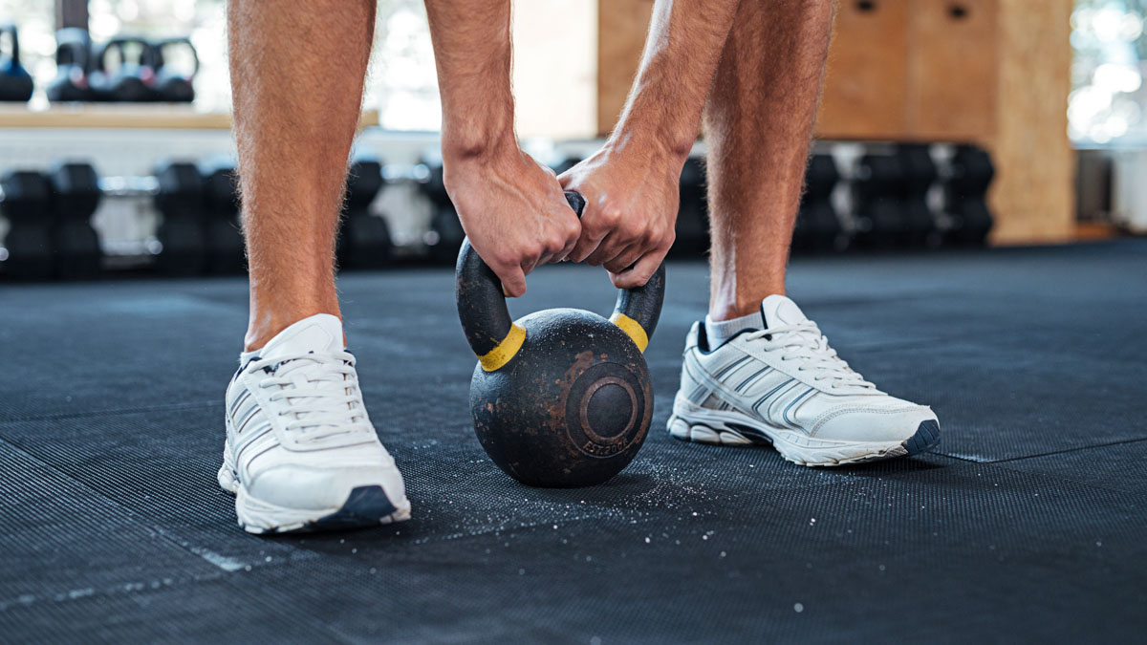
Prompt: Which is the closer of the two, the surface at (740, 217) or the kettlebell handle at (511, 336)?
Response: The kettlebell handle at (511, 336).

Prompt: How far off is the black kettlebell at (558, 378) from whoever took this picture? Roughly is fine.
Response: 1.6 m.

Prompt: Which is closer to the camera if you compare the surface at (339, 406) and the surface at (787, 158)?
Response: The surface at (339, 406).

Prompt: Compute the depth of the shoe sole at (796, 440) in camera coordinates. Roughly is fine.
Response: 1.8 m.

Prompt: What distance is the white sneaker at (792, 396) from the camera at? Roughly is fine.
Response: 1.8 m.

